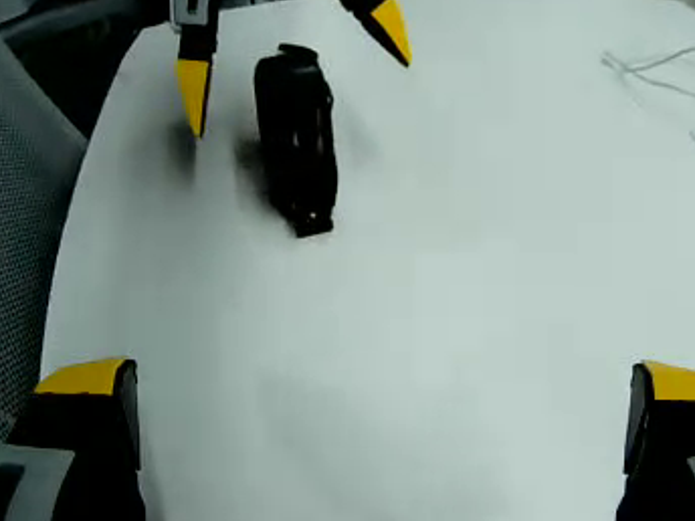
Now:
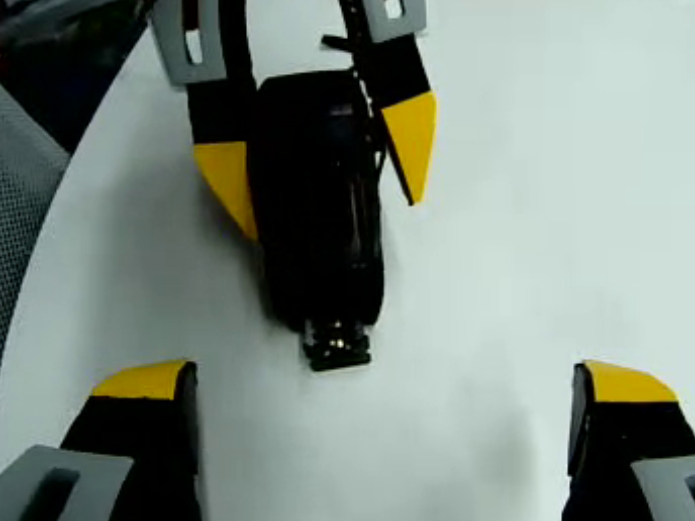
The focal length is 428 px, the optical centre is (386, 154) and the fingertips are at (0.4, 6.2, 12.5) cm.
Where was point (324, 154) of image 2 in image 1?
[299, 91]
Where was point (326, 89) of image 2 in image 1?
[296, 56]
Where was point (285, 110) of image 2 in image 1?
[270, 67]
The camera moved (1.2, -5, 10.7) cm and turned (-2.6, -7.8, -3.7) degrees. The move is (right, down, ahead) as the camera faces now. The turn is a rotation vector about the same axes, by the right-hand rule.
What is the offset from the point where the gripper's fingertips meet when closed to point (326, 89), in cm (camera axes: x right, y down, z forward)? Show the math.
In image 1: (296, 56)
Lens distortion: too large to triangulate
Estimated depth ~ 14.6 cm
Right of the camera = (x - centre x) * depth / focal length = (326 - 386) * 14.6 / 428 = -2.0 cm
Down from the camera = (y - centre y) * depth / focal length = (89 - 154) * 14.6 / 428 = -2.2 cm
Offset = (right, down, depth) - fingertips = (-2.0, -2.2, 14.6) - (0.4, 6.2, 12.5) = (-2.4, -8.4, 2.1) cm
Is that point where the fingertips would close? no
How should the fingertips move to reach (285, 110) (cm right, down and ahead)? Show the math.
In image 1: (270, 67)
Lens distortion: small
With the camera's turn undone = (270, 67) rotated by (2.6, 7.8, 3.7) degrees = (336, 44)
Parallax in y = 44 - 110 = -66 px
Pixels from centre = 44 - 154 = -110 px
Depth = (focal length * move down - pixels from centre * move ahead) / parallax = (428 * (-5) - (-110) * 10.7) / (-66) = (-2140 - (-1177)) / (-66) = -963 / (-66) = 14.6 cm
Right of the camera = (x - centre x) * depth / focal length = (285 - 386) * 14.6 / 428 = -3.4 cm
Down from the camera = (y - centre y) * depth / focal length = (110 - 154) * 14.6 / 428 = -1.5 cm
Offset = (right, down, depth) - fingertips = (-3.4, -1.5, 14.6) - (0.4, 6.2, 12.5) = (-3.8, -7.7, 2.1) cm
Is that point where the fingertips would close? no
